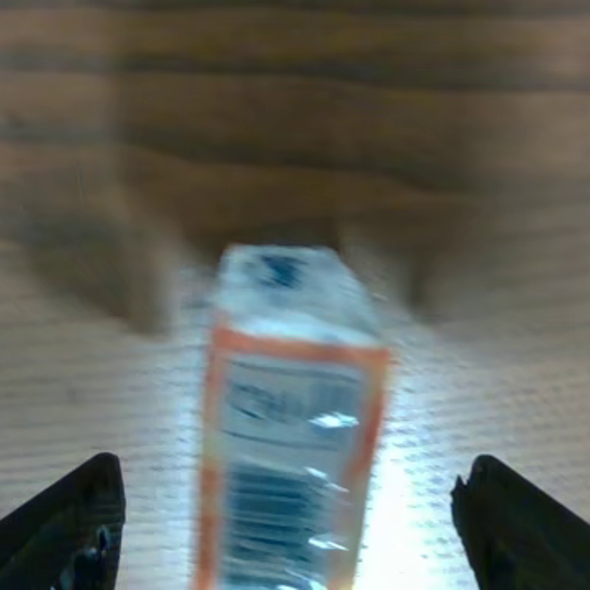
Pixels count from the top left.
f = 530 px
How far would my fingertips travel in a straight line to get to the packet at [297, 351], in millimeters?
The straight-line distance between the gripper tips and the packet at [297, 351] is 24 millimeters.

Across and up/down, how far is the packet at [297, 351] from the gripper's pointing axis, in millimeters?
In gripper coordinates, pointing the fingers straight at the packet at [297, 351] calls for a shift of 2 millimeters right and 22 millimeters up.

